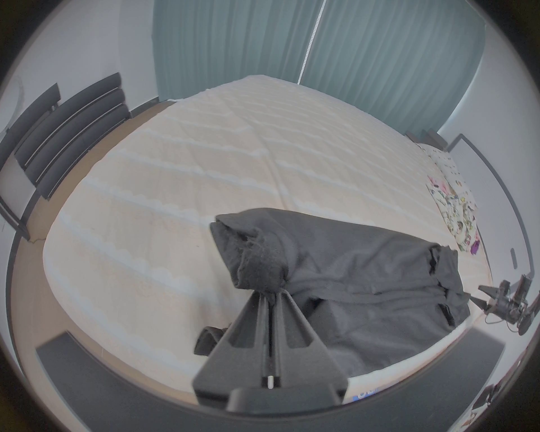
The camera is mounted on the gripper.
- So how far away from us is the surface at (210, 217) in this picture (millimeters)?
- 171 millimeters
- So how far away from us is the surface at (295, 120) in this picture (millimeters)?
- 379 millimeters
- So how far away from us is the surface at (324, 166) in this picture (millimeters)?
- 277 millimeters
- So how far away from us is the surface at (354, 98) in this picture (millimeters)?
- 1038 millimeters
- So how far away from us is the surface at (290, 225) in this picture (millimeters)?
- 171 millimeters
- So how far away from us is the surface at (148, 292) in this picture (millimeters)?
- 110 millimeters
